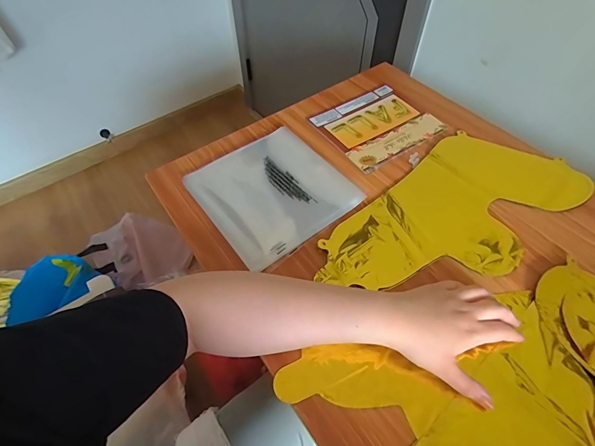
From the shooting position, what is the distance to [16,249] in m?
1.588

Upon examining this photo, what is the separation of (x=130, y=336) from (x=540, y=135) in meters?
0.951

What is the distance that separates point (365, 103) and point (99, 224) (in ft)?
4.952

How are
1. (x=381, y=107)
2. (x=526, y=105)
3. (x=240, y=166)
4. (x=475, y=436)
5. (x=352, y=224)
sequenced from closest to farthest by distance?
(x=475, y=436) → (x=352, y=224) → (x=240, y=166) → (x=381, y=107) → (x=526, y=105)

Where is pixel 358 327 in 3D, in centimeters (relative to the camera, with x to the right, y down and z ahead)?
(6.2, 10.8, 35.7)

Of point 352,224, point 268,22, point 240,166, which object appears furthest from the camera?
point 268,22

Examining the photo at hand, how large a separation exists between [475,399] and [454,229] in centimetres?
22.1

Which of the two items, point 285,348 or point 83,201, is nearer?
point 285,348

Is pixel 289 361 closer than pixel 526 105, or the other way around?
pixel 289 361

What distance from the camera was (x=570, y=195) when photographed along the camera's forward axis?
515 mm

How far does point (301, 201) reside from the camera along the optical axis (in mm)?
520

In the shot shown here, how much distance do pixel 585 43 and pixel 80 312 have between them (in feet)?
3.141

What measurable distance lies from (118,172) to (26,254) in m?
0.609

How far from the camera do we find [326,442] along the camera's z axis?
346 millimetres

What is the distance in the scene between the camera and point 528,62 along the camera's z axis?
759 millimetres

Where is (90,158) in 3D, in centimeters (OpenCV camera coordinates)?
(-99.8, -31.0, 161.4)

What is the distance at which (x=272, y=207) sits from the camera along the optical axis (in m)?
0.515

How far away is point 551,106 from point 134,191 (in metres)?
1.605

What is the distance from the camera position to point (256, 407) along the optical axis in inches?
20.96

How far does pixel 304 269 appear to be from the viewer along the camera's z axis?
1.500 feet

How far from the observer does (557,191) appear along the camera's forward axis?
1.705ft

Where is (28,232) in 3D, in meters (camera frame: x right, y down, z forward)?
(-1.252, 0.044, 1.550)

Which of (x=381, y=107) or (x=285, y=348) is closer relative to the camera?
(x=285, y=348)
